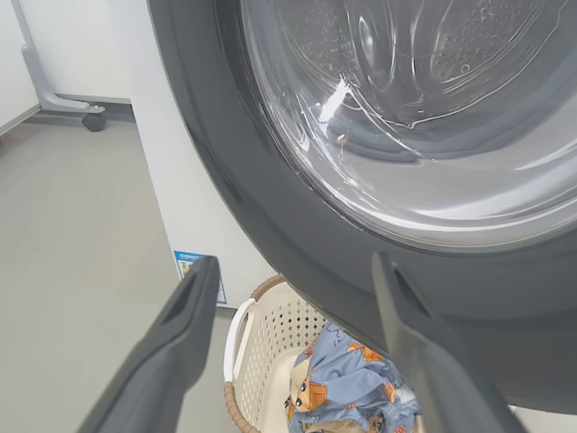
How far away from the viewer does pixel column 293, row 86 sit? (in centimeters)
Roughly 40.6 centimeters from the viewpoint.
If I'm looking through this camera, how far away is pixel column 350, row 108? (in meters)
That's 0.432 meters.
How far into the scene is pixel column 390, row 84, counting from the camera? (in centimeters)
Roughly 41.9 centimeters.
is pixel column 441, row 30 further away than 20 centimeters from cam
Yes
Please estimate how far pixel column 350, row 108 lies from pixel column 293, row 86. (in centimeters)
The distance is about 6.9 centimeters.
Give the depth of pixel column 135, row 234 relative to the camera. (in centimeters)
The camera is 79.8 centimeters from pixel column 135, row 234.
